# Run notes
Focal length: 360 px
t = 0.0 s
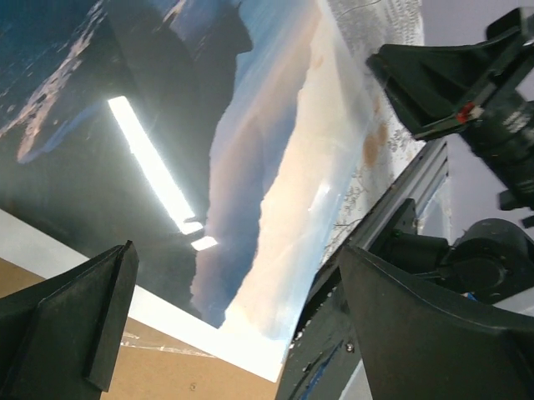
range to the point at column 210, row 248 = 8.9 inches
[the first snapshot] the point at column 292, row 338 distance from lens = 12.3 inches
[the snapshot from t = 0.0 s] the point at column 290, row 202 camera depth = 11.6 inches
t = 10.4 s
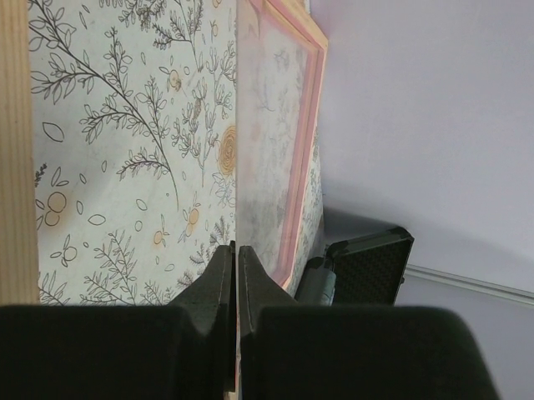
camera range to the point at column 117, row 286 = 7.0 inches
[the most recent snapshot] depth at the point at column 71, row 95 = 5.1 inches
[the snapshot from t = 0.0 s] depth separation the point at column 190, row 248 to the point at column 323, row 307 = 5.4 inches
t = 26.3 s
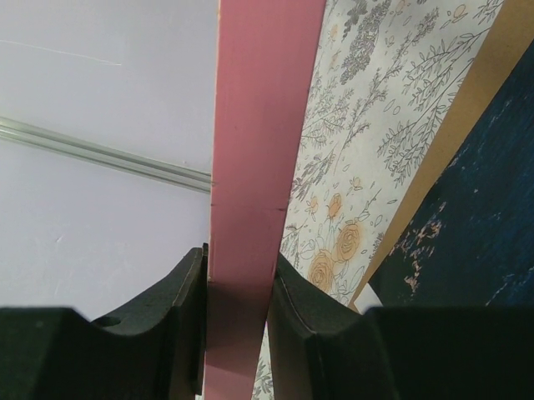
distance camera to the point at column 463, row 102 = 7.2 inches
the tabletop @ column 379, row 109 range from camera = 10.2 inches
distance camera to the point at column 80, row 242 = 24.7 inches
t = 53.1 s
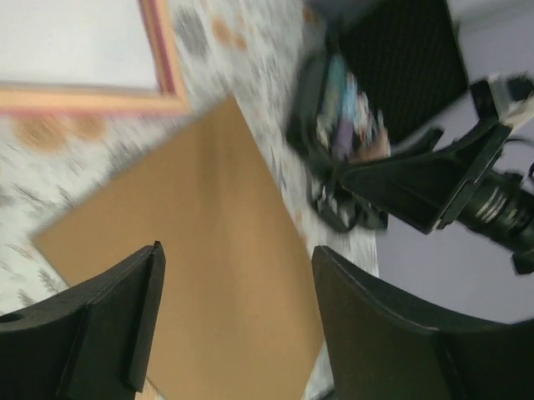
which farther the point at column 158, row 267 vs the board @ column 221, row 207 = the board @ column 221, row 207
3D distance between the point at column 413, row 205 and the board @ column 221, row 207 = 8.4 inches
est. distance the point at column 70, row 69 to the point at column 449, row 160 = 12.6 inches
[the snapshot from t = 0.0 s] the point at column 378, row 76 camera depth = 13.0 inches
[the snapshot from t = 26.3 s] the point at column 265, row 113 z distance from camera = 3.1 inches
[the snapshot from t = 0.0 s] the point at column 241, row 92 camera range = 9.5 inches
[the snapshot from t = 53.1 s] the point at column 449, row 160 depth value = 11.4 inches
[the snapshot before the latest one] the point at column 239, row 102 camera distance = 3.0 inches
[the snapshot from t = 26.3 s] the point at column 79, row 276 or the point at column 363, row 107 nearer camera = the point at column 363, row 107
